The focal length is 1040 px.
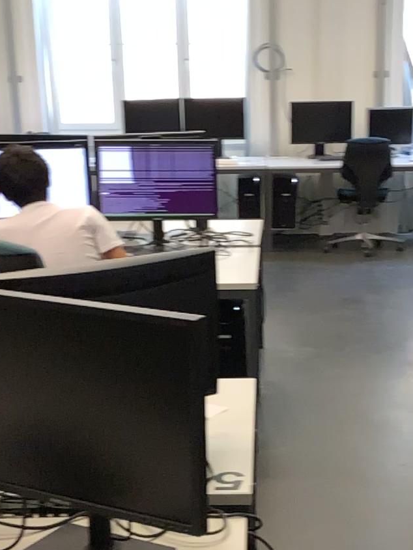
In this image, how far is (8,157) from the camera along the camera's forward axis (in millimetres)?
4453

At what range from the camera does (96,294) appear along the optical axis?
1855 millimetres

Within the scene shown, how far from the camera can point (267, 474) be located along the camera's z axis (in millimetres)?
3968

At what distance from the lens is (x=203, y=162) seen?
4.83 m

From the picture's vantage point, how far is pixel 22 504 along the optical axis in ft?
6.56

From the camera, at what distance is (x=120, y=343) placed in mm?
1652

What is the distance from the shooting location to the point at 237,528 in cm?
201

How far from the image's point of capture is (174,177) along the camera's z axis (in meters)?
4.80
